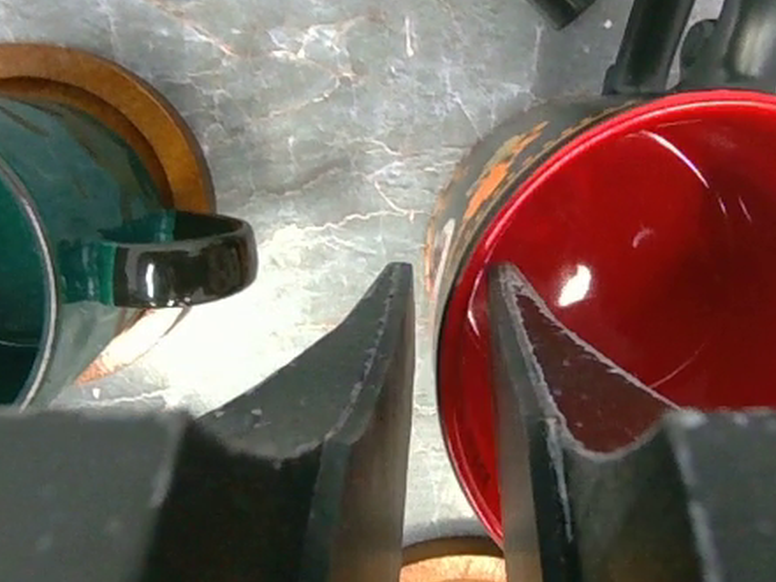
**Say whether the brown grooved coaster near [25, 69] is less than 9 centimetres from the pincer tips.**
No

**hmm, the red-inside cup near [724, 232]... left of my hand or right?**
right

**How far is the red-inside cup near [724, 232] beyond where the jaws currently end, along the gripper axis? I need it in cm. Digits only.**
4.7

